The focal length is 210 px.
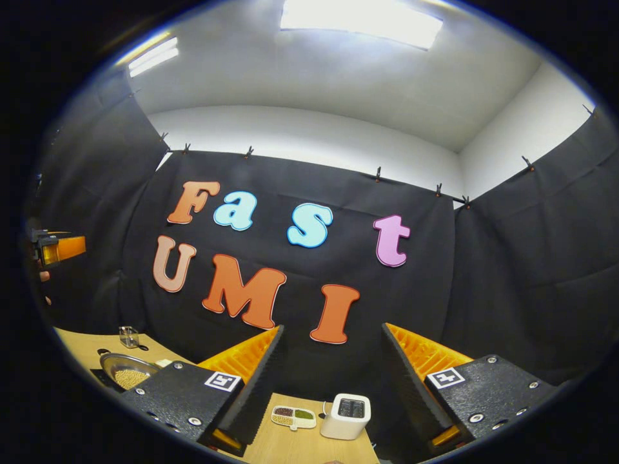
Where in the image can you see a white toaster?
[347, 415]

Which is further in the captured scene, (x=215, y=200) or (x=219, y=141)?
(x=219, y=141)

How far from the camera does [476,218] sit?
720 millimetres

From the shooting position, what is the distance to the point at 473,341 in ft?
1.588

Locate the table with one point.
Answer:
[298, 444]

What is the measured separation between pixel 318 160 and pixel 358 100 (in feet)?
3.191

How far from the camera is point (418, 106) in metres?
1.571

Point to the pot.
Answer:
(125, 371)

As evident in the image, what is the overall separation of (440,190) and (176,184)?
1479mm

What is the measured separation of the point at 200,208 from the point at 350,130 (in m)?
1.876

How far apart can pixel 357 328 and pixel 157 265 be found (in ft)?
3.192

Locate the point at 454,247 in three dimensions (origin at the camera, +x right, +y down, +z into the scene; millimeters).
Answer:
(665, 80, 778)

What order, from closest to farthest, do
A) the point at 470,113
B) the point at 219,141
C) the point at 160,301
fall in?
the point at 160,301 < the point at 470,113 < the point at 219,141

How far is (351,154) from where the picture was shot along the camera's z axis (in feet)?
6.203

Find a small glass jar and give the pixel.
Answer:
(128, 336)

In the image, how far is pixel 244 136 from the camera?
6.641ft

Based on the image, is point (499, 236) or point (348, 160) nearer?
point (499, 236)

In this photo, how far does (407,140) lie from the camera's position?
1957 millimetres

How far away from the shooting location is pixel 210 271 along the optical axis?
2.605ft

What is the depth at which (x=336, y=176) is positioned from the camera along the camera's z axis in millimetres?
970

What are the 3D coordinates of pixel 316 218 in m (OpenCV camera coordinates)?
(0.028, -0.066, 0.869)
